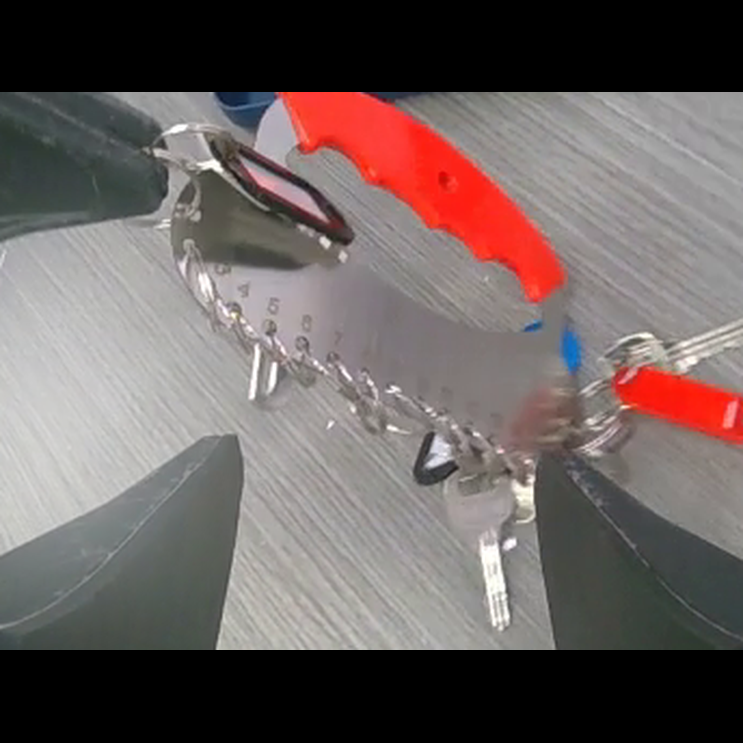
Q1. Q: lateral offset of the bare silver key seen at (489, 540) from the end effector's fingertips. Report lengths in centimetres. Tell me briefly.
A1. Should be 3.2 cm to the right.

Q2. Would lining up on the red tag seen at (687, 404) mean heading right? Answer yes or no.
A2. yes

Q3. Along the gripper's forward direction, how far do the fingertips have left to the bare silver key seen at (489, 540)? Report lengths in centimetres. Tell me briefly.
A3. Something like 5.2 cm.

